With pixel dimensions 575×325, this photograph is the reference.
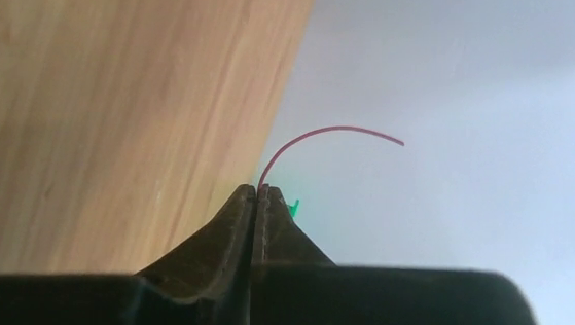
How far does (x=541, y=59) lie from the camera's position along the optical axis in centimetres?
66.3

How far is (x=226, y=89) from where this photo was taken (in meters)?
0.285

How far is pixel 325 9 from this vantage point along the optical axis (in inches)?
26.51

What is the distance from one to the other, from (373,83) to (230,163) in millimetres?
346

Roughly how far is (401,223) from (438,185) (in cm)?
8.3

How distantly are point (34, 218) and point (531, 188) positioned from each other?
2.391 feet

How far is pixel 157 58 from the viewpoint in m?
0.153

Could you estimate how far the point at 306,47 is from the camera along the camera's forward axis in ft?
2.243

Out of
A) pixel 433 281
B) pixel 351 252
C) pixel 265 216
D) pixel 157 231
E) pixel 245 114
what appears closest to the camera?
pixel 433 281

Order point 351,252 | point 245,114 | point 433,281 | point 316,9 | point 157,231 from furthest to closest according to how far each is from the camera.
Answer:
point 351,252, point 316,9, point 245,114, point 157,231, point 433,281

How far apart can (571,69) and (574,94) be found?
3.7cm

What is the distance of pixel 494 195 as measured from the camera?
69.8 cm

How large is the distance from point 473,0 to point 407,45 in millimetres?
115

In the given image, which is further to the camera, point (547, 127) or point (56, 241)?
point (547, 127)

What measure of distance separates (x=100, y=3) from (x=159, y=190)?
12.5 cm

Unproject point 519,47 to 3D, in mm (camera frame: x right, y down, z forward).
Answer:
(347, -172, 663)

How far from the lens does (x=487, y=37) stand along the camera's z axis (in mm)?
664

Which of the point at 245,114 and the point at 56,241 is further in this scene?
the point at 245,114

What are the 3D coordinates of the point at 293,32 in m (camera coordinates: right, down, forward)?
(0.007, -0.162, 0.543)

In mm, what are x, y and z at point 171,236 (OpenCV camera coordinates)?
(-73, 46, 278)

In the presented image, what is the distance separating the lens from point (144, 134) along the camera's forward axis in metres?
0.166

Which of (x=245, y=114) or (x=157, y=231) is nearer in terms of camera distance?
(x=157, y=231)

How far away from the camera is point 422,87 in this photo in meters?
0.681
